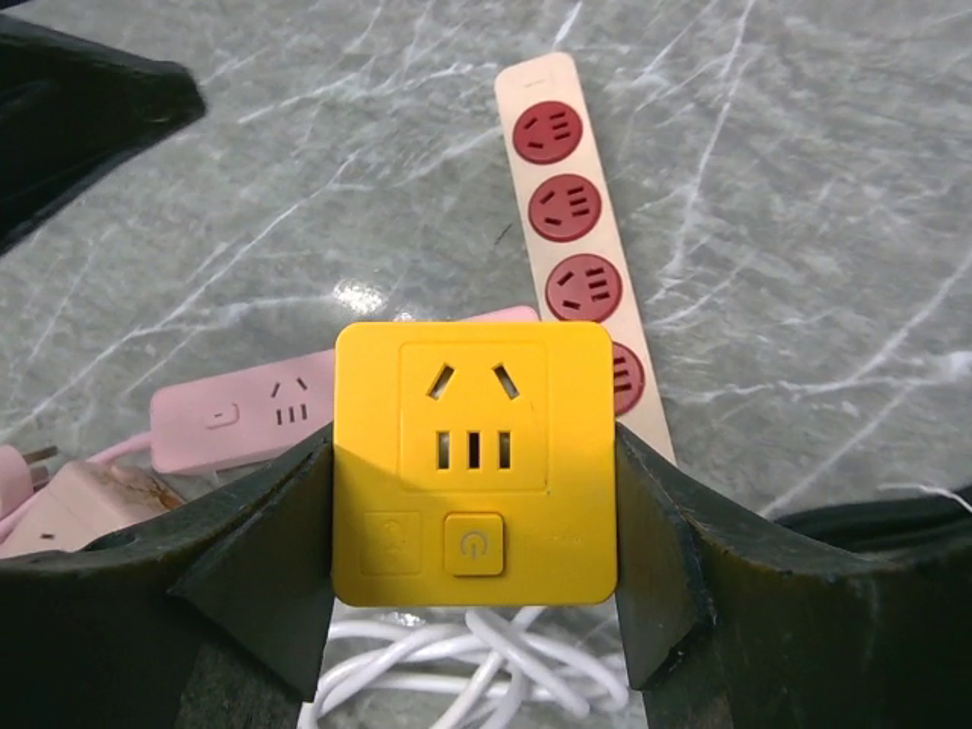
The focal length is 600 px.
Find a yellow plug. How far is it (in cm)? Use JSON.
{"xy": [474, 429], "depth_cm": 12.3}
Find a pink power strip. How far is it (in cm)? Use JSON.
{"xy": [237, 418], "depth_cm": 29.3}
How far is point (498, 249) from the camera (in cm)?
33.3
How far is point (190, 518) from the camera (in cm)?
8.7
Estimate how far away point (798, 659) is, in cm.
5.5
